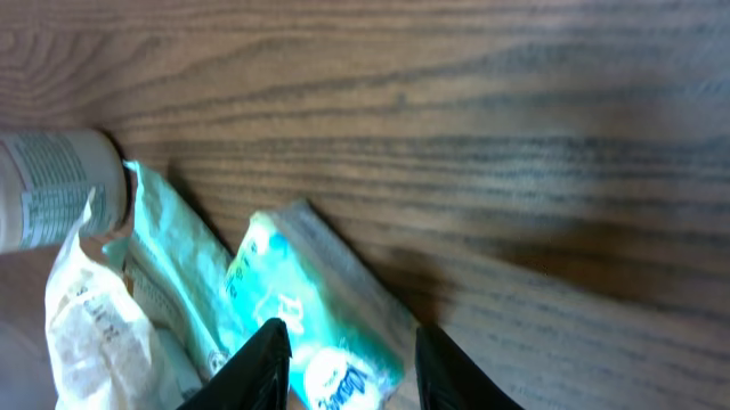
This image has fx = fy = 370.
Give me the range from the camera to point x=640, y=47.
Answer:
89 millimeters
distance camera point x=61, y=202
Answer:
187 millimeters
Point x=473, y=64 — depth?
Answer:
109 millimeters
